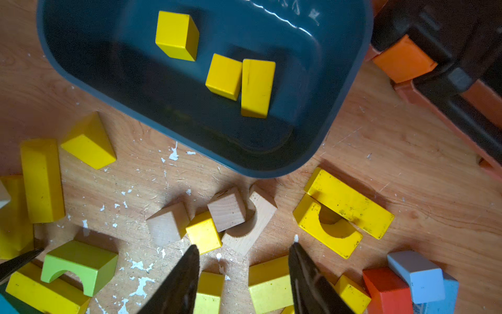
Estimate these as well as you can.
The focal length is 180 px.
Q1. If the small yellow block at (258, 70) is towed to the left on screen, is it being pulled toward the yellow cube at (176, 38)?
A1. yes

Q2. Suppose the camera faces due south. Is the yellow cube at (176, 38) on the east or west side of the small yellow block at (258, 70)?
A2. east

